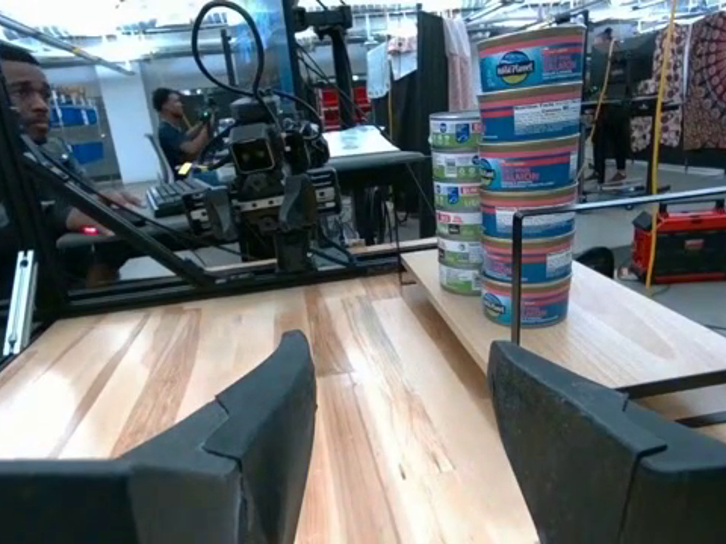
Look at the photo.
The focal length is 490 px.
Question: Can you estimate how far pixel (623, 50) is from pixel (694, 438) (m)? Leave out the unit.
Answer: 4.772

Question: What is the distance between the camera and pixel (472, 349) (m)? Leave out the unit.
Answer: 0.437

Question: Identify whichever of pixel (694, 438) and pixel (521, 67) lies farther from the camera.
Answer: pixel (521, 67)

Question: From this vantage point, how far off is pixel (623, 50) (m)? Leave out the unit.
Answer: 3.959

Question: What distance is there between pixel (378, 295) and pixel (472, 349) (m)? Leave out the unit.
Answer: 0.275

